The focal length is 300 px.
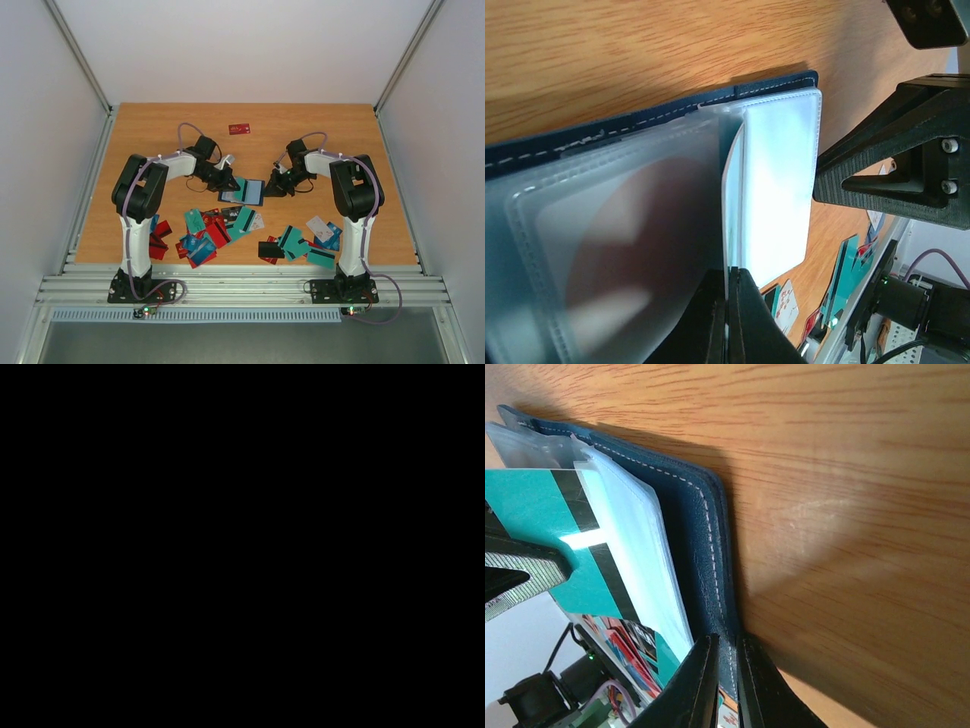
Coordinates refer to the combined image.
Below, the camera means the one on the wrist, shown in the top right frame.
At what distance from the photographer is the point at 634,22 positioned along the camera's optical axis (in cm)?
7.2

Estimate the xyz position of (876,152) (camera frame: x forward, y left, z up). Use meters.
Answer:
(0.140, -0.072, 0.013)

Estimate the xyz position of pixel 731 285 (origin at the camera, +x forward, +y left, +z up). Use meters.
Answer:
(0.080, -0.002, -0.028)

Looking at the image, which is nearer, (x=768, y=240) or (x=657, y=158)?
(x=657, y=158)

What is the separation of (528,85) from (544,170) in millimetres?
18

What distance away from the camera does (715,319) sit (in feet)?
0.22

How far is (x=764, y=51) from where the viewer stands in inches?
4.45

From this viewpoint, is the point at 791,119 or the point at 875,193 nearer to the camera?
the point at 791,119

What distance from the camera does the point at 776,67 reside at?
0.402 feet

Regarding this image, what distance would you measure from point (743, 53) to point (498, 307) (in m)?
0.10

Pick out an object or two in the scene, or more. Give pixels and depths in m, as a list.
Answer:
- plastic sleeve [779,175]: 0.133 m

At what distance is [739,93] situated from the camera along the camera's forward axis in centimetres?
10.7

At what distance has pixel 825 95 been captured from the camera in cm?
16.4

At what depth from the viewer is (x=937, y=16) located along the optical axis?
136 mm

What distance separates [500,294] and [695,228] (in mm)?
59

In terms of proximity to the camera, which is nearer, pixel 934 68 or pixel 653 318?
pixel 653 318

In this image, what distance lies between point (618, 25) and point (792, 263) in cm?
14.4

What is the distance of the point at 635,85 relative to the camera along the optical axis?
7.7 cm
